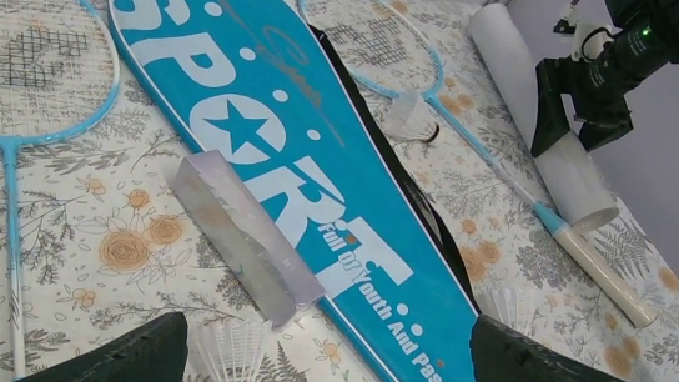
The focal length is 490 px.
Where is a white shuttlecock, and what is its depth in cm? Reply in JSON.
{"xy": [408, 120], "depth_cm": 57.8}
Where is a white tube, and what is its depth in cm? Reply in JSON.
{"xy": [572, 176], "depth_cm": 64.4}
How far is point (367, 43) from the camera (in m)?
0.69
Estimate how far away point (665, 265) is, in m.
0.72
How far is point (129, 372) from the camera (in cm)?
10.8
